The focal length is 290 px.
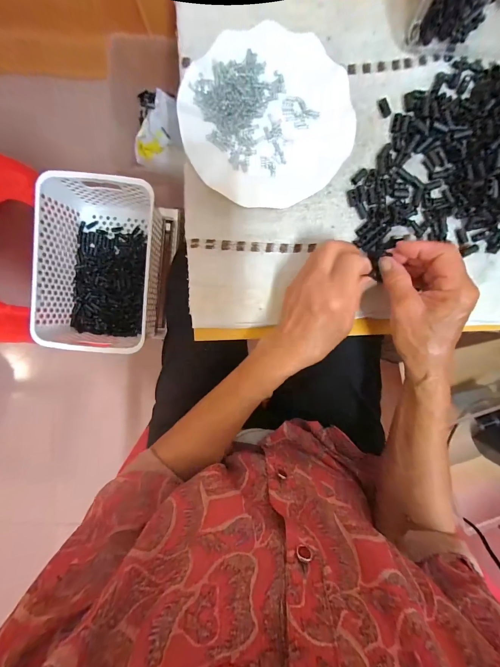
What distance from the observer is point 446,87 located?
329mm

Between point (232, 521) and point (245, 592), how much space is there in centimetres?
4.6

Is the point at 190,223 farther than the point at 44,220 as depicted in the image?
No

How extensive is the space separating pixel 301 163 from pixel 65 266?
508mm

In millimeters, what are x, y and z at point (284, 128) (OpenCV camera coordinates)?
(41, -237, 333)

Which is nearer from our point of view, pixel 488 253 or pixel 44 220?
pixel 488 253

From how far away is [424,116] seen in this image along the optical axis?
0.322 meters

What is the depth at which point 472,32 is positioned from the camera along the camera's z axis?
32.1 centimetres

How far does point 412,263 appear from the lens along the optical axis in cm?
30.1

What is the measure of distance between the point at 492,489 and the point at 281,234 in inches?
31.25

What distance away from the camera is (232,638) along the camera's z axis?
6.54 inches

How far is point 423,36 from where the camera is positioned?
0.310 metres

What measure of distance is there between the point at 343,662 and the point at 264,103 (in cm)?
47.1

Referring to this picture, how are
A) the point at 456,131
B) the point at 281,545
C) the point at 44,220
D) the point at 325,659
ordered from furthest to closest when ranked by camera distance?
the point at 44,220
the point at 456,131
the point at 281,545
the point at 325,659

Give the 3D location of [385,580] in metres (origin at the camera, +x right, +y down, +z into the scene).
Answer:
(0.099, 0.180, 0.210)

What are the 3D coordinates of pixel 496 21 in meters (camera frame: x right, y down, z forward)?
(0.276, -0.350, 0.323)

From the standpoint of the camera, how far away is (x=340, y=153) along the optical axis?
1.045 feet

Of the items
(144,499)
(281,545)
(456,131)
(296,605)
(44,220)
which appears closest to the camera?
(296,605)

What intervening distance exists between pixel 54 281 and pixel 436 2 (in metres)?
0.675

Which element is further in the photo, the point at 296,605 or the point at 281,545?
the point at 281,545

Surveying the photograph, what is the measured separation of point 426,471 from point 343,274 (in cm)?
22.7

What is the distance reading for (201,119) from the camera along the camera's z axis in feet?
1.043

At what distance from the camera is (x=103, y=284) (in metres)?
0.612
